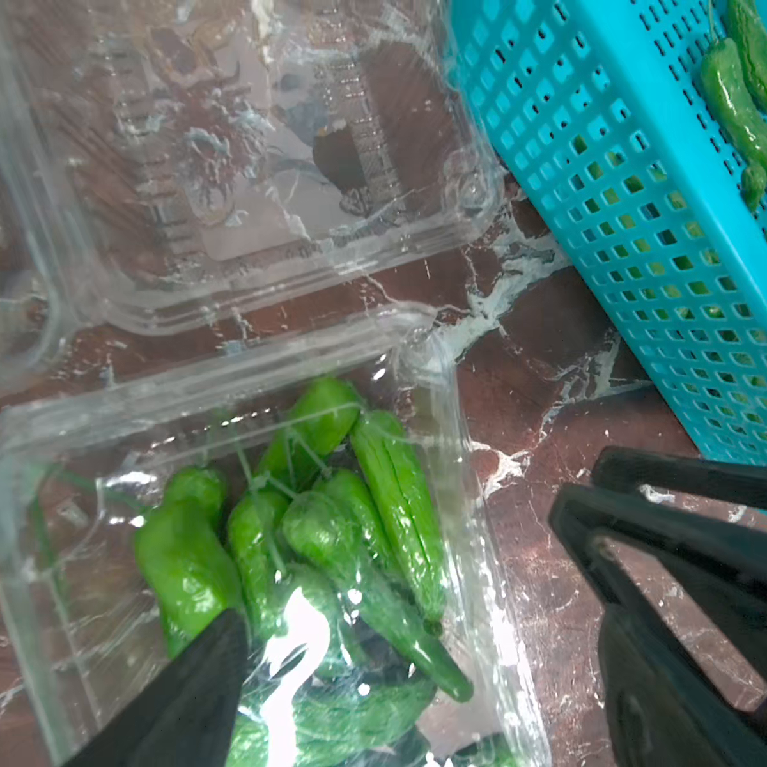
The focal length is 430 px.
Swinging the camera right or left: which one points it more at the container located at <240, 153>?
Answer:
left
Suppose the right side of the image were blacked out. Would the part of the container located at <240, 153> be hidden?
Answer:
no
